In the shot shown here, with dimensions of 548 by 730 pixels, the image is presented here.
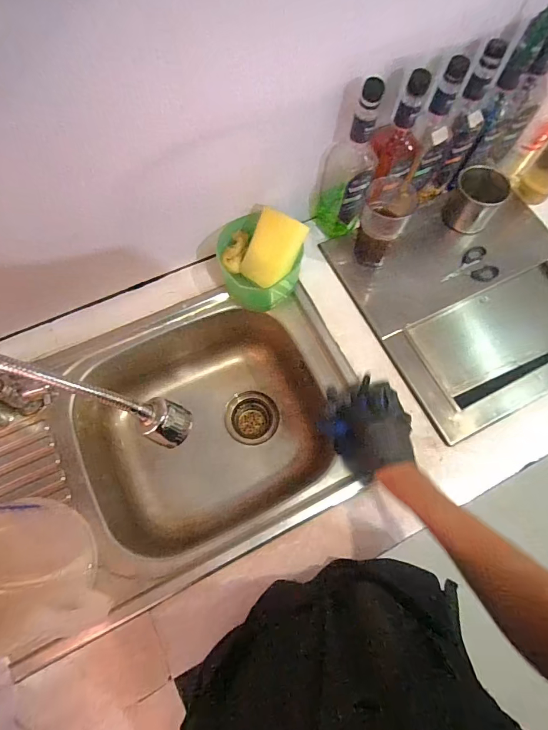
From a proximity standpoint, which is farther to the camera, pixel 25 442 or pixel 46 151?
pixel 25 442

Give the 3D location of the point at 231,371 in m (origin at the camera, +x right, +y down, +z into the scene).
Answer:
(-0.091, 0.013, 0.818)

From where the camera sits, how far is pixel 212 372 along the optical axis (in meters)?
0.812

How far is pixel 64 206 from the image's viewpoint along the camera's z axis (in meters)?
0.605

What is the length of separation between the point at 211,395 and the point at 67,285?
0.339 meters

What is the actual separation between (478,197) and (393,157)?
20.8 centimetres

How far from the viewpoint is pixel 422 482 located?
523mm

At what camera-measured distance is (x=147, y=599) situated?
543mm

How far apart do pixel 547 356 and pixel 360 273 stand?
368 millimetres

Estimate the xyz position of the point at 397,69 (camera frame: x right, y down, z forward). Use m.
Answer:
(0.189, -0.453, 0.590)

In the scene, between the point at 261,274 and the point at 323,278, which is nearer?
the point at 261,274

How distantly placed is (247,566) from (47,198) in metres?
0.624

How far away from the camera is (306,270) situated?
74.6 centimetres

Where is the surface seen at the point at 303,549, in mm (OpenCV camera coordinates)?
(44, 274, 571)

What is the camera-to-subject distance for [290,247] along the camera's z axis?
657 millimetres

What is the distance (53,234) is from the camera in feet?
2.025

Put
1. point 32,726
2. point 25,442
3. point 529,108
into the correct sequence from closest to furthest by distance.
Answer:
point 32,726, point 25,442, point 529,108

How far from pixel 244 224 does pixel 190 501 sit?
21.24 inches

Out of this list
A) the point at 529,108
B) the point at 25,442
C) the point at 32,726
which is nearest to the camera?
the point at 32,726

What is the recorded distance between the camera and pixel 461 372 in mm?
694

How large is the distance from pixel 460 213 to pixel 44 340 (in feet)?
2.709

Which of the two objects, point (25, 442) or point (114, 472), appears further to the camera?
point (114, 472)

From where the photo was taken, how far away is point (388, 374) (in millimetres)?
673
